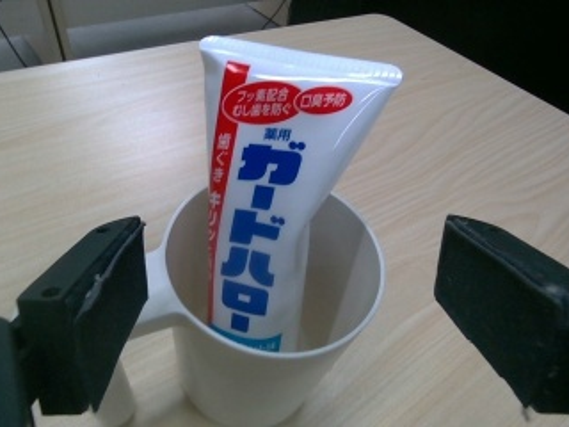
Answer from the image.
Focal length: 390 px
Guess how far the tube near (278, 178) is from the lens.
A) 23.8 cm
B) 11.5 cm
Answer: B)
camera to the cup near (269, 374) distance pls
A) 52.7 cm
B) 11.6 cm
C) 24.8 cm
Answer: B)
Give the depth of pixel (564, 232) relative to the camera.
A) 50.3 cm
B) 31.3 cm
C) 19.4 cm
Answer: B)
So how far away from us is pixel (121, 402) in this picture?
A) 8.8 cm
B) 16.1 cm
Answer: B)
